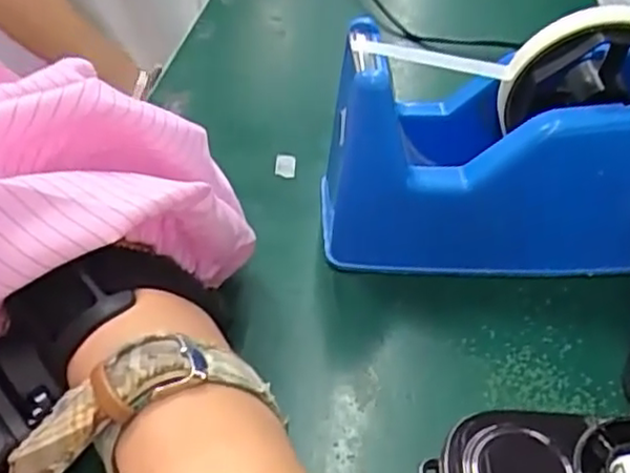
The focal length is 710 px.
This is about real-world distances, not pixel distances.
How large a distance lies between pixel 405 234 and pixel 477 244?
0.111ft

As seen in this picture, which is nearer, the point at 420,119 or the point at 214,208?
the point at 214,208

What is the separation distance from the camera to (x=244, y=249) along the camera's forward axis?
29.1 centimetres

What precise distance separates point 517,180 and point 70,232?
0.596ft

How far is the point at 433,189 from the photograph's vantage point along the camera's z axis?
305 mm

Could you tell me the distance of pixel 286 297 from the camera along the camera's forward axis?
0.325 meters

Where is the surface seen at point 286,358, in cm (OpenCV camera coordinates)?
(-1.3, 5.4, 31.0)

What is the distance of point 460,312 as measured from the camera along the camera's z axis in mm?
310

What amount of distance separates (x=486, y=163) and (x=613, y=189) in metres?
0.062

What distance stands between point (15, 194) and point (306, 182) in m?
0.182

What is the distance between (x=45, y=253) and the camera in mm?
216

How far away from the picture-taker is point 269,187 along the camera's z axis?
1.255ft

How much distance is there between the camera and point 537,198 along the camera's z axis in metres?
0.308

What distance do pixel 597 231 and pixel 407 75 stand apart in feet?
0.371

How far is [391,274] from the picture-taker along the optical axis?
32.8cm

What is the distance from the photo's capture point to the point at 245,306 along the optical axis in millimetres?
324

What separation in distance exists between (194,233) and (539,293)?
0.521ft

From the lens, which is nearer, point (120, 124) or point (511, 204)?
point (120, 124)

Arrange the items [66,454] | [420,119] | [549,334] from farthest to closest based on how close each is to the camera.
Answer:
[420,119], [549,334], [66,454]

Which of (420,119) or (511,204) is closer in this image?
(511,204)

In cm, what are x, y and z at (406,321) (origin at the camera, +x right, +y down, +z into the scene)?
(4.0, 3.7, 30.9)

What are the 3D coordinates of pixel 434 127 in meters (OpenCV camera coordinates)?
(0.059, -0.054, 0.353)

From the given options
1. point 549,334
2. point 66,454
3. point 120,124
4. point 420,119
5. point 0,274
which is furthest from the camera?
point 420,119
